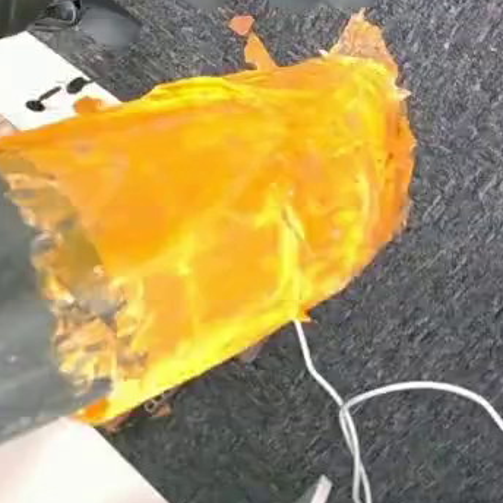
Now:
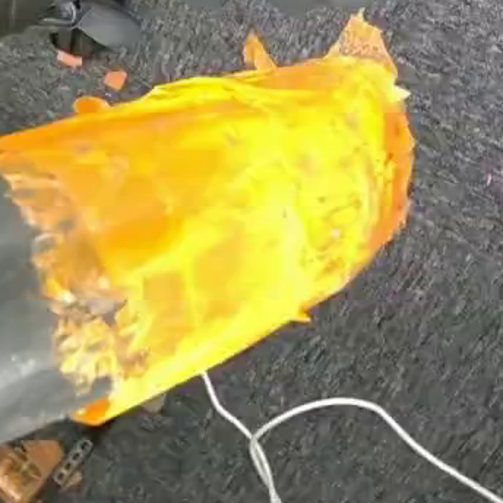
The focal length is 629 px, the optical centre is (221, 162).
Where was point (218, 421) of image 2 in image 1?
[310, 383]
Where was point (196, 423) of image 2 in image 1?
[288, 380]
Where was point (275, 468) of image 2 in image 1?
[363, 439]
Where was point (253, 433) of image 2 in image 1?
[344, 401]
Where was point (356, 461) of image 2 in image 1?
[450, 448]
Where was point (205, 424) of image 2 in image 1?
[296, 383]
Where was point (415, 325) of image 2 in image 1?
out of view
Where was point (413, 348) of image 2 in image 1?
out of view
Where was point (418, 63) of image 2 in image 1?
out of view
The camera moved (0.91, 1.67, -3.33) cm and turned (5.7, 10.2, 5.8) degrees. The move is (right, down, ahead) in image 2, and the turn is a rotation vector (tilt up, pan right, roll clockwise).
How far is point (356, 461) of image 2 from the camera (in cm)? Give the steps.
Same point in image 1: (450, 448)
Lens distortion: small
Corrected for the turn = (450, 448) rotated by (-5.7, -10.2, -5.8) degrees = (368, 490)
Disparity in y = 490 - 461 = 29 px
Pixels from centre = 490 - 162 = 328 px
Depth = (focal length * move down - pixels from centre * move ahead) / disparity = (629 * 1.67 - 328 * (-3.33)) / 29 = (1050.43 - (-1092.24)) / 29 = 2142.67 / 29 = 73.9 cm
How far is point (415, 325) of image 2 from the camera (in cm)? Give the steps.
Same point in image 1: out of view, so can't triangulate
Depth ≈ 68.4 cm
